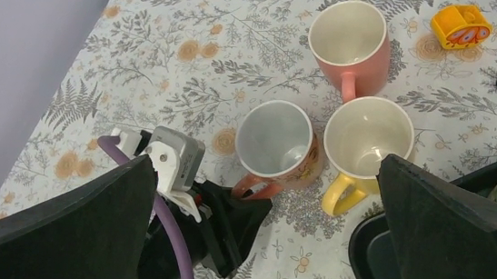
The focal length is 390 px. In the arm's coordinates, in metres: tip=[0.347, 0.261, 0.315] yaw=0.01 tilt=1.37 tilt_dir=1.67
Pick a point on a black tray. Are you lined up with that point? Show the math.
Black tray: pixel (372, 252)
Where the gripper would land if it went straight down: (376, 260)
Error right in the picture ≈ -0.004 m
Error up in the picture ≈ 0.009 m
Picture right, in the arm's axes = (cos(yaw), sin(yaw)) = (cos(0.01), sin(0.01)) = (1.000, 0.010)
Picture up, in the arm's axes = (-sin(yaw), cos(yaw)) = (-0.010, 1.000)
Move = error right * picture right + error up * picture up = -0.004 * (1.000, 0.010) + 0.009 * (-0.010, 1.000) = (-0.004, 0.009) m
Goal = tip + move = (0.347, 0.261) + (-0.004, 0.009) = (0.343, 0.270) m
Distance to move = sqrt((-0.004)^2 + 0.009^2) = 0.010 m
Lined up (within 0.02 m)? 0.010 < 0.02, so yes
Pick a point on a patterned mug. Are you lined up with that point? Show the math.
Patterned mug: pixel (276, 138)
Where the gripper would land if it went straight down: (376, 260)
Error right in the picture ≈ -0.086 m
Error up in the picture ≈ 0.125 m
Picture right, in the arm's axes = (cos(yaw), sin(yaw)) = (cos(0.01), sin(0.01)) = (1.000, 0.010)
Picture up, in the arm's axes = (-sin(yaw), cos(yaw)) = (-0.010, 1.000)
Move = error right * picture right + error up * picture up = -0.086 * (1.000, 0.010) + 0.125 * (-0.010, 1.000) = (-0.087, 0.124) m
Goal = tip + move = (0.347, 0.261) + (-0.087, 0.124) = (0.260, 0.385) m
Distance to move = sqrt((-0.087)^2 + 0.124^2) = 0.151 m
Lined up (within 0.02 m)? 0.151 >= 0.02, so no
